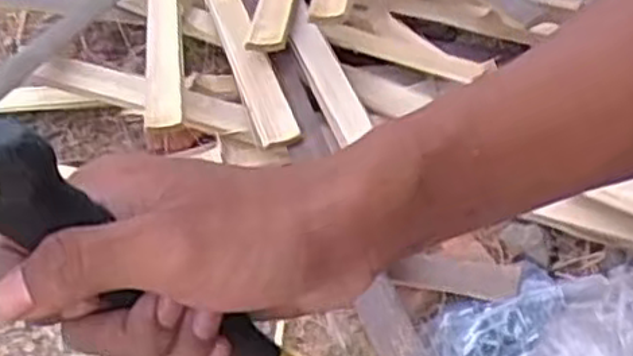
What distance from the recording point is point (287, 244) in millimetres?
278

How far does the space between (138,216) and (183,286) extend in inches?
1.08

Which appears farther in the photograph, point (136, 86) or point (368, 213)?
point (136, 86)

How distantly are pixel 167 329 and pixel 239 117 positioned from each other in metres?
0.36

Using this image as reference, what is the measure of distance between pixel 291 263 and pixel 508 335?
0.28 metres

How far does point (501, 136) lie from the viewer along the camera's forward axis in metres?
0.31

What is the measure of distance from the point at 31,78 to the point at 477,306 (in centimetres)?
36.8

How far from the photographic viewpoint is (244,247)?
27.1 centimetres

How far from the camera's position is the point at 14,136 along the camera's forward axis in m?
0.26

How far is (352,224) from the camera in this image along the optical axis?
0.962ft

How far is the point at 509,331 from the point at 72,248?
1.090ft

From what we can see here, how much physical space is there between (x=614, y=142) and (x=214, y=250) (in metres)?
0.16

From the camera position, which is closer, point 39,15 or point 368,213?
point 368,213

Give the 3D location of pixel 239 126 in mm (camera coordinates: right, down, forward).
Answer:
(-55, -37, 637)

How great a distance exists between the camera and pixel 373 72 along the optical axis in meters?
0.67

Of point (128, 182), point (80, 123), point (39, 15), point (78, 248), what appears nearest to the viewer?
point (78, 248)

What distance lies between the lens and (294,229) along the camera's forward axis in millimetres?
282

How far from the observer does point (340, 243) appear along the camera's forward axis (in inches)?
11.49

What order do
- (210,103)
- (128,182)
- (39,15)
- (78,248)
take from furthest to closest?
1. (39,15)
2. (210,103)
3. (128,182)
4. (78,248)

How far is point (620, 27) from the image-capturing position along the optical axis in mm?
333

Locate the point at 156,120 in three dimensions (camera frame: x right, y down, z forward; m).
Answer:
(-0.102, -0.037, 0.568)

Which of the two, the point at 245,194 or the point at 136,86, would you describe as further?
the point at 136,86

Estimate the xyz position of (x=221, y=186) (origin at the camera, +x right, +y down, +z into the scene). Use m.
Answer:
(-0.030, 0.003, 0.284)
